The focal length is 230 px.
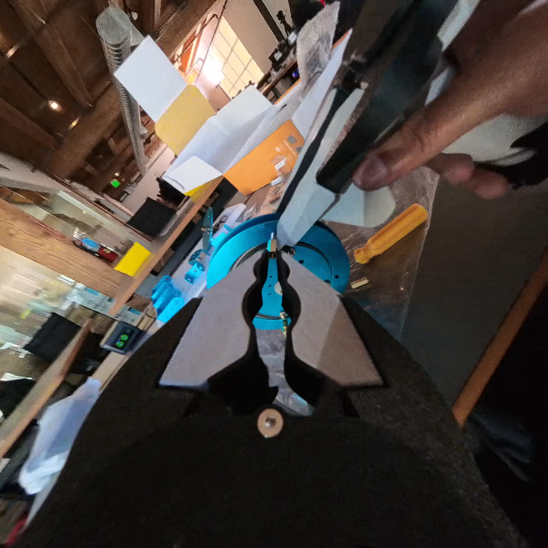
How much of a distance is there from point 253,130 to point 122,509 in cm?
82.7

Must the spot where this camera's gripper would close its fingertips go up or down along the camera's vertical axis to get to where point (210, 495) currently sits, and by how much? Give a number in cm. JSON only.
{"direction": "down", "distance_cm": 5.4}

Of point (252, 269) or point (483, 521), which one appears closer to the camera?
point (483, 521)

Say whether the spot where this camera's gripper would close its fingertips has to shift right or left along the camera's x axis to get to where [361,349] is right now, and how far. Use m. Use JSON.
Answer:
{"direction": "right", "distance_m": 0.028}

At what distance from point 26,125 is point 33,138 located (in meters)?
0.61

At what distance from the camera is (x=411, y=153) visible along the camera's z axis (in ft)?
0.35

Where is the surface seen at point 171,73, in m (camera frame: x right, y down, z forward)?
(-0.507, -0.992, 1.136)

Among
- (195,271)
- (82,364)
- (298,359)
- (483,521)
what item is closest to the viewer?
(483,521)

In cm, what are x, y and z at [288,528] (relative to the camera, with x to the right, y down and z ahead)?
(0.2, 4.2, 3.8)

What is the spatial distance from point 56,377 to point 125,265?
0.68 m

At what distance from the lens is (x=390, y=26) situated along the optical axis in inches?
3.36

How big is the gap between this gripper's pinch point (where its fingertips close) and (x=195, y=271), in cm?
43.7

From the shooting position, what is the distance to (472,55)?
99mm

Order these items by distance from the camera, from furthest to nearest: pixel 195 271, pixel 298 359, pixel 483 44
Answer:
pixel 195 271 → pixel 483 44 → pixel 298 359

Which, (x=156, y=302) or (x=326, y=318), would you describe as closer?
(x=326, y=318)

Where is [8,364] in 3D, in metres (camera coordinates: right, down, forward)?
(-3.884, 1.332, 3.369)

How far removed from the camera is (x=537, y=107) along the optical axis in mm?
97

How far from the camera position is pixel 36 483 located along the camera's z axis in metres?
0.42

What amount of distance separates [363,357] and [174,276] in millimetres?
720

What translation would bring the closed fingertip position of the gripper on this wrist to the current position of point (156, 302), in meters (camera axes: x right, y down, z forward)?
(-0.295, 0.085, 0.426)

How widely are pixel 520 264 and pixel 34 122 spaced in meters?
7.15

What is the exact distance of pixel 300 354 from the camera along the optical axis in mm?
72

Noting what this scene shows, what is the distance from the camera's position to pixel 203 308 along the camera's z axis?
0.09 m

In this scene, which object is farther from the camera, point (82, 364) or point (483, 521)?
point (82, 364)

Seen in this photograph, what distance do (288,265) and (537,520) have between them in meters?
0.16

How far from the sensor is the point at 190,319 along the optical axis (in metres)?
0.08

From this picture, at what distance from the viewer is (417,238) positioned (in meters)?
0.20
